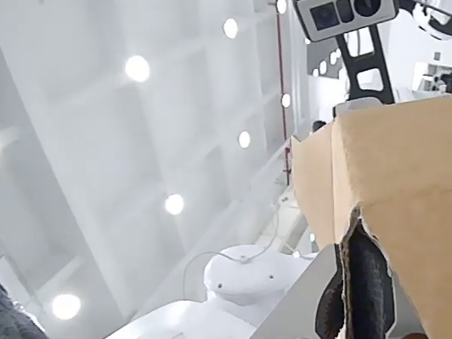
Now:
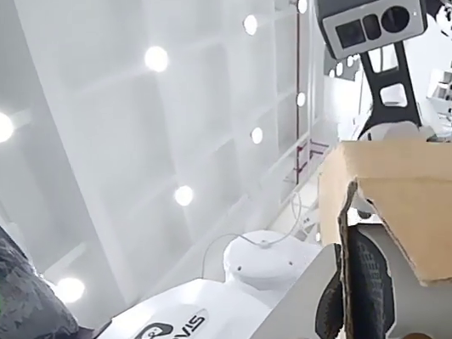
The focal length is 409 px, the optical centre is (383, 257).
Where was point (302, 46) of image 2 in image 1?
[284, 47]
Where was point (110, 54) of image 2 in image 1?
[90, 67]
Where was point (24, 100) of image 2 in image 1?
[7, 118]
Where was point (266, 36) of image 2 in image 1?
[247, 39]
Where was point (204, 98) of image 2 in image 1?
[188, 105]
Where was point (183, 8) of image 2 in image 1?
[160, 16]
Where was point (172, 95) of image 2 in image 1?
[155, 104]
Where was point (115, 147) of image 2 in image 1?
[102, 160]
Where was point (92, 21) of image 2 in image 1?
[69, 35]
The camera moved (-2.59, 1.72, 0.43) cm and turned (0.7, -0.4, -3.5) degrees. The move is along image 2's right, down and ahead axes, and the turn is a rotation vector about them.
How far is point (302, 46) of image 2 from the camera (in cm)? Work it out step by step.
Match in image 1: (284, 47)
Lens distortion: small
With the camera's turn undone = (284, 47) rotated by (-0.7, 0.4, 3.5) degrees = (300, 48)
Shift in x = 300 - 302 = -2 px, too small to triangulate
Estimated depth ≈ 604.4 cm
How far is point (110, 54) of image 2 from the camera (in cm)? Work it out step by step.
Match in image 1: (90, 67)
Lens distortion: too large to triangulate
Estimated depth ≈ 345.0 cm
